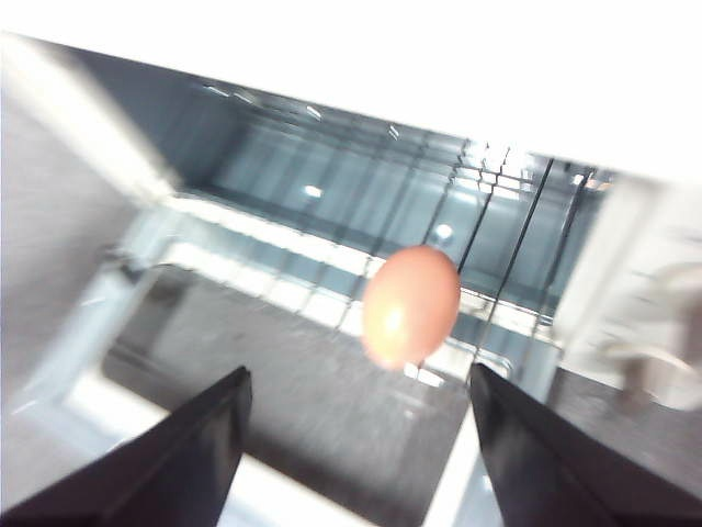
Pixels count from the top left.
Is the arm lined up on the egg, give or take 2.2 cm? No
Question for the scene: gripper goes 8 cm ahead in its facing direction — is the egg still beyond it? Yes
